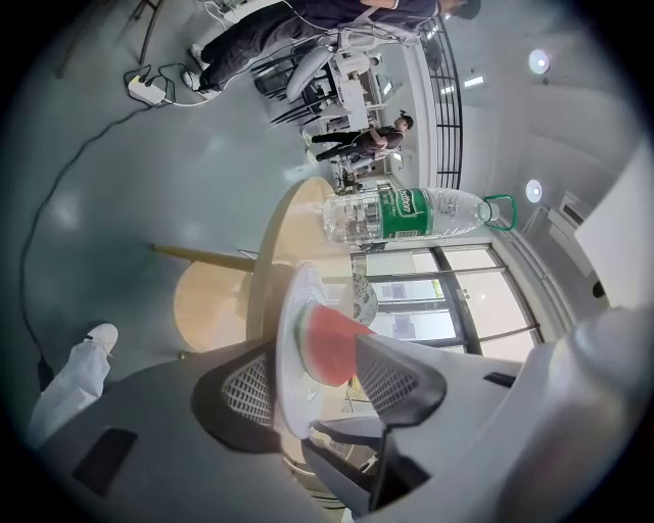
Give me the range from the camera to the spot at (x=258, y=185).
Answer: 1122 millimetres
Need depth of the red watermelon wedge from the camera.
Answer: 112 millimetres
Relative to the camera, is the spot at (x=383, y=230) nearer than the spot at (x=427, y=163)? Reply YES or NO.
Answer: YES
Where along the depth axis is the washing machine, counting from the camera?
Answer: I can't spot any washing machine.
